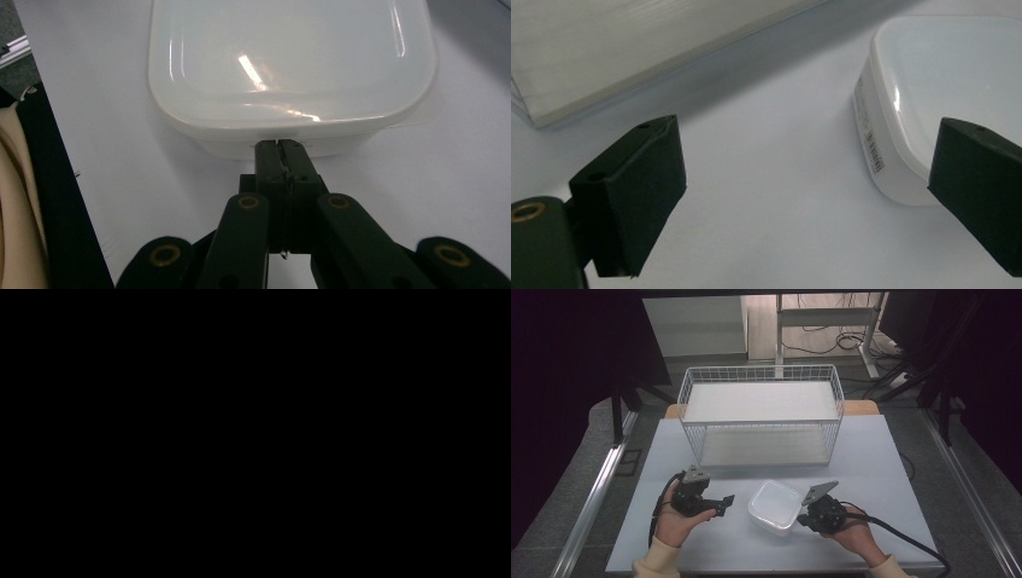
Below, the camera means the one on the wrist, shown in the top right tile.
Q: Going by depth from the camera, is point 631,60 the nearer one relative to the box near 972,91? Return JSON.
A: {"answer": false}
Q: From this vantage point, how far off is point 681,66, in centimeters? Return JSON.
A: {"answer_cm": 24.4}
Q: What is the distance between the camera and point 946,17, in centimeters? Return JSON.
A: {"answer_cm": 19.2}
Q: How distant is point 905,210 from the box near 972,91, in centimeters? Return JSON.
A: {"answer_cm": 8.5}
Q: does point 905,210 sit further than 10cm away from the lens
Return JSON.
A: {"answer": true}
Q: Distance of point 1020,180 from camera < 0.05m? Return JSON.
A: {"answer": false}
